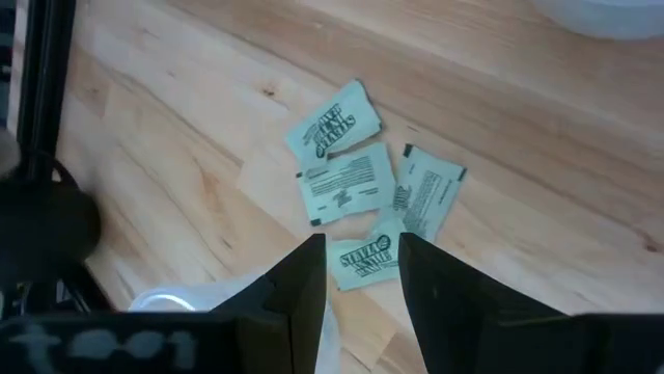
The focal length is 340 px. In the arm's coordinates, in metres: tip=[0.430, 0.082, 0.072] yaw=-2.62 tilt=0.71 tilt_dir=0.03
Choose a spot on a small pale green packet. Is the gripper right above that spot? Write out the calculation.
Small pale green packet: pixel (430, 178)
Going straight down, the gripper lands at: (445, 224)
Offset right in the image ≈ -0.006 m
Offset up in the image ≈ 0.023 m
Image right, in the arm's axes = (cos(yaw), sin(yaw)) = (cos(-2.62), sin(-2.62)) = (-0.867, -0.498)
Image up, in the arm's axes = (-sin(yaw), cos(yaw)) = (0.498, -0.867)
Move = offset right * image right + offset up * image up = -0.006 * (-0.867, -0.498) + 0.023 * (0.498, -0.867) = (0.017, -0.017) m
Goal = tip + move = (0.430, 0.082) + (0.017, -0.017) = (0.447, 0.065) m
Distance to move = sqrt(0.017^2 + (-0.017)^2) = 0.024 m
Lined up (within 0.02 m)? 0.024 >= 0.02, so no
